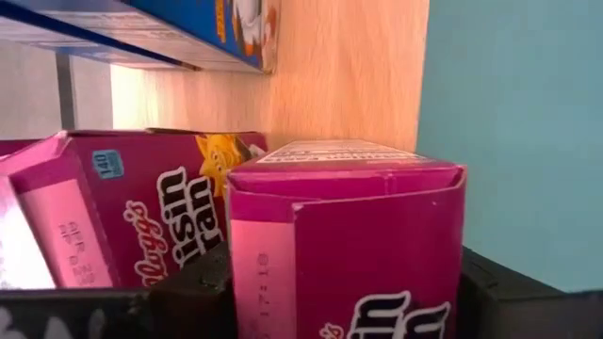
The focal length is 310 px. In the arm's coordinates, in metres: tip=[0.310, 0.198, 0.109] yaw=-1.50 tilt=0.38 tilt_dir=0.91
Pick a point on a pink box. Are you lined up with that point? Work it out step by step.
Pink box: at (349, 246)
Spot straight below the gripper: (332, 225)
Offset right in the picture ≈ 0.015 m
Offset up in the picture ≈ 0.012 m (measured parallel to the ground, though from here the point appears below the landing spot)
Picture right, in the arm's axes = (cos(yaw), sin(yaw)) = (cos(-1.50), sin(-1.50)) = (0.071, -0.997)
Picture up, in the arm's axes = (-sin(yaw), cos(yaw)) = (0.997, 0.071)
Move = offset right × picture right + offset up × picture up = 0.015 × (0.071, -0.997) + 0.012 × (0.997, 0.071) = (0.013, -0.014) m
New position = tip + move = (0.310, 0.198) + (0.013, -0.014) = (0.323, 0.184) m
Distance to move = √(0.013² + (-0.014)²) = 0.019 m
Lined up (within 0.02 m)? 0.019 < 0.02, so yes
